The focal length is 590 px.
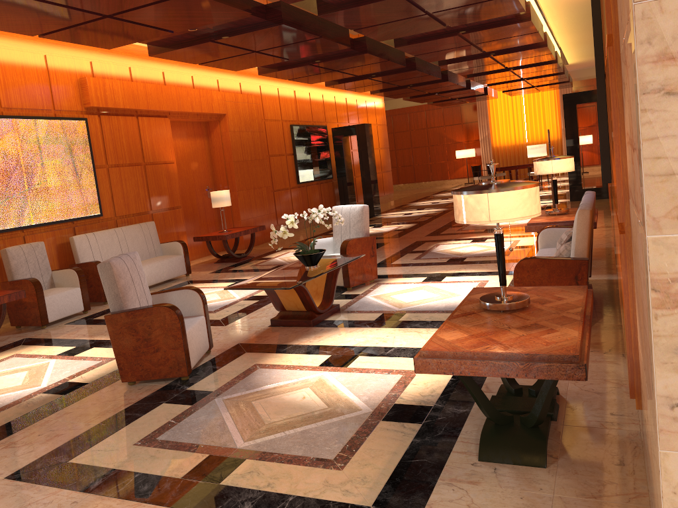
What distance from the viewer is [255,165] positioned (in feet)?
40.8

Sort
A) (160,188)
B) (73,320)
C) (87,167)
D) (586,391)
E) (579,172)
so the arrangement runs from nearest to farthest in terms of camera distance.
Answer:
(586,391) → (73,320) → (87,167) → (160,188) → (579,172)

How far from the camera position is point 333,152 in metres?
16.5

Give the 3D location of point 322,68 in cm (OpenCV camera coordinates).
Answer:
(-31, -300, 1085)

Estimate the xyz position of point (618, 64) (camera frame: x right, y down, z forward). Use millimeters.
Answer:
(1154, -687, 2426)

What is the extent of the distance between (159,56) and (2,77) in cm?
200

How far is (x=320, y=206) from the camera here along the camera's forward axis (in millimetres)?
5894

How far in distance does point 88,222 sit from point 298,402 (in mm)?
6006

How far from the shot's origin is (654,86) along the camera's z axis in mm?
1488

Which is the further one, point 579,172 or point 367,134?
point 367,134

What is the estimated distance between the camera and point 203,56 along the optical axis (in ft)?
28.2

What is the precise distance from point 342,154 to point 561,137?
12.5m

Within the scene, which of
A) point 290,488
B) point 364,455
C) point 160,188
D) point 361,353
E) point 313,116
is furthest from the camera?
point 313,116

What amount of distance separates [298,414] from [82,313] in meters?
4.83

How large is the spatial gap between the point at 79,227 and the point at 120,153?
4.73ft

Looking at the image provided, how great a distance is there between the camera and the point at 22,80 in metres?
7.70

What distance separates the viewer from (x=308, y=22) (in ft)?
26.0

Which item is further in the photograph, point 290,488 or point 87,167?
point 87,167

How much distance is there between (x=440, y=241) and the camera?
9991 mm

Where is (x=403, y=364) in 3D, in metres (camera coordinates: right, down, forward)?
(0.47, 0.97, 4.25)

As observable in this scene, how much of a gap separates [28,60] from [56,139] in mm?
1078

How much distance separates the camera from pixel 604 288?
5673 mm

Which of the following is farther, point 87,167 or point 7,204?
point 87,167
